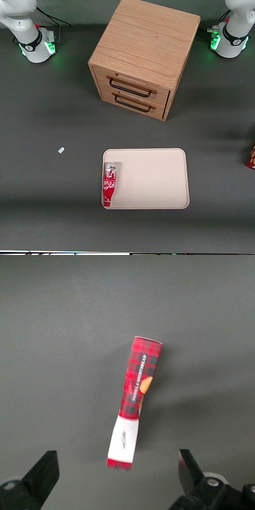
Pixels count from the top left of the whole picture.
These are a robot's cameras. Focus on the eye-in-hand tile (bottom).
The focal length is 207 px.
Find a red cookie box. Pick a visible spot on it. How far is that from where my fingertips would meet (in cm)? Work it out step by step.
Where the fingertips would meet: pixel (117, 451), depth ≈ 16.3 cm
Red cookie box: pixel (133, 403), depth ≈ 30.2 cm
Forward = object depth − fingertip depth = 30.2 − 16.3 = 13.9 cm
Right of the fingertips ≈ 1.4 cm
Down from the fingertips ≈ -2.7 cm
Total distance = √(forward² + right² + down²) = √(13.9² + 1.4² + (-2.7)²) = 14.2 cm
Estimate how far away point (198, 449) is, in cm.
43.0
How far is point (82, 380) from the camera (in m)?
0.409
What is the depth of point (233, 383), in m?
0.400
